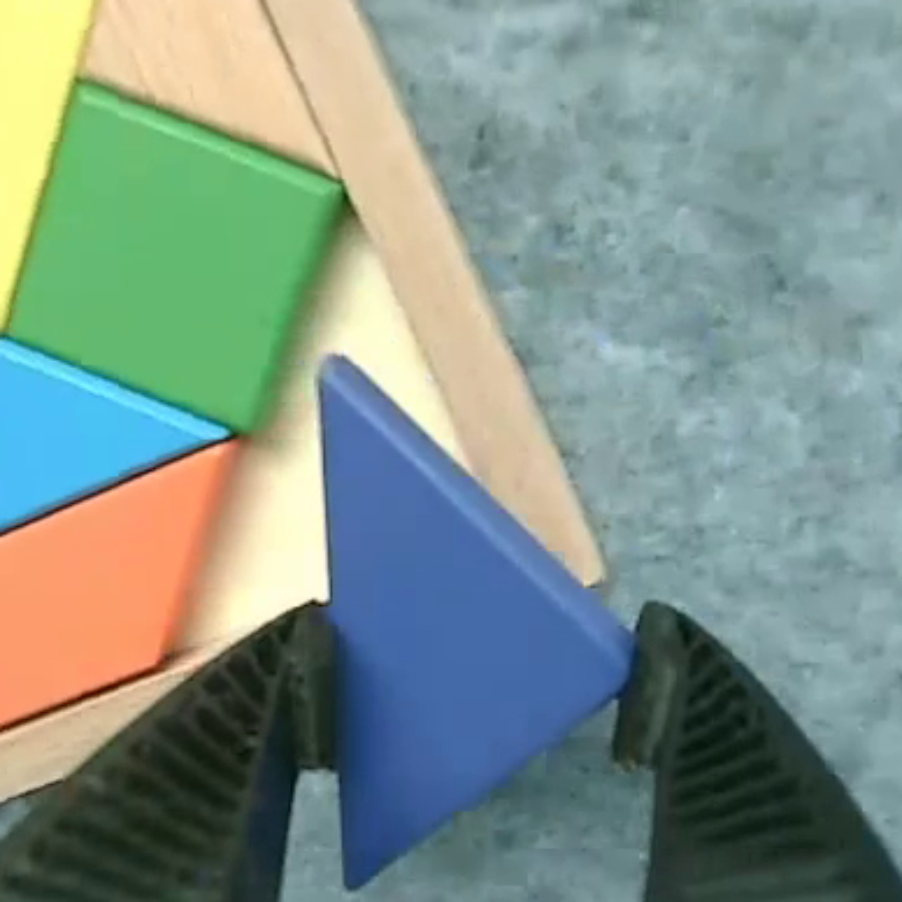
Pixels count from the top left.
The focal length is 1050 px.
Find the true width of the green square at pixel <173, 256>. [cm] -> Best guess: 3.7 centimeters.
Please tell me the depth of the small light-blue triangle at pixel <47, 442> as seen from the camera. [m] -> That's 0.148 meters.
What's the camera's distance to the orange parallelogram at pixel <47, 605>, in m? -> The camera is 0.155 meters from the orange parallelogram at pixel <47, 605>.
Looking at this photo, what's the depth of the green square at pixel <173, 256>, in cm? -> Around 14.0 centimeters.
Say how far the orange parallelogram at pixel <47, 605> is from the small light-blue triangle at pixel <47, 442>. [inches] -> I get 1.0 inches.
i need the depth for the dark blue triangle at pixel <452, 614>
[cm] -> Close to 11.8 centimeters.
